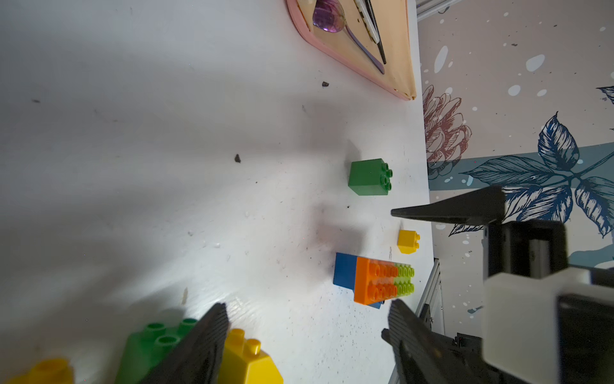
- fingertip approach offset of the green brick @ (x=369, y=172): 17.1 centimetres.
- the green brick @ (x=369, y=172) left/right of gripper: Right.
